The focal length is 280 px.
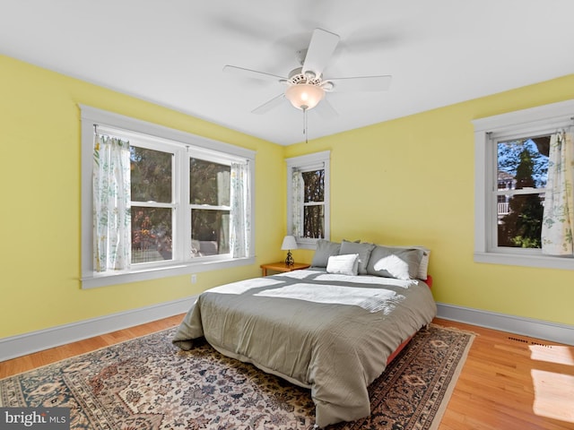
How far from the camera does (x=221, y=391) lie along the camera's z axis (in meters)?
1.91

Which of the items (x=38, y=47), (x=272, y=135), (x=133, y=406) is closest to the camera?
(x=133, y=406)

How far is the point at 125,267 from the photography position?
118 inches

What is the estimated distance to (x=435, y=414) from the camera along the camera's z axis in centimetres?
167

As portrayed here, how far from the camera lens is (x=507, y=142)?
9.87ft

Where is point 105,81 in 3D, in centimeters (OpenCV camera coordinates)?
(-179, -131, 273)

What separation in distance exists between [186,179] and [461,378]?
11.4 ft

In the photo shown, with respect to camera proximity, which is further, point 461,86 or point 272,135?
point 272,135

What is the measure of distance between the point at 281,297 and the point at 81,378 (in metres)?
1.58

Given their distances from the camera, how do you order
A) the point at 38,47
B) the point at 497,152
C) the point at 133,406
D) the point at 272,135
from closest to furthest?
the point at 133,406 → the point at 38,47 → the point at 497,152 → the point at 272,135

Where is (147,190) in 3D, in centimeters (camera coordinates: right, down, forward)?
(-167, -30, 332)

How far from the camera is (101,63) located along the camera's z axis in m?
2.41

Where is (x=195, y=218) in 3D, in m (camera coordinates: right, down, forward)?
(-1.26, 0.04, 3.79)

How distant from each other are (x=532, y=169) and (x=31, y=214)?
190 inches

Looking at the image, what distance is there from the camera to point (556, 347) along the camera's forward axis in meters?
2.53

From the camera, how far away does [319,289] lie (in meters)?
2.58

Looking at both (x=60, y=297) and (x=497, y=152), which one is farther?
(x=497, y=152)

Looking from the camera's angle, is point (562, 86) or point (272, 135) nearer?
point (562, 86)

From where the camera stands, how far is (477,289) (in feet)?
10.1

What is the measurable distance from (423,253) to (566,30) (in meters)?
2.20

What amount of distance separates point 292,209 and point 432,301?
260 cm

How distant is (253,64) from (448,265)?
302 cm

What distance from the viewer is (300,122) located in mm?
3771
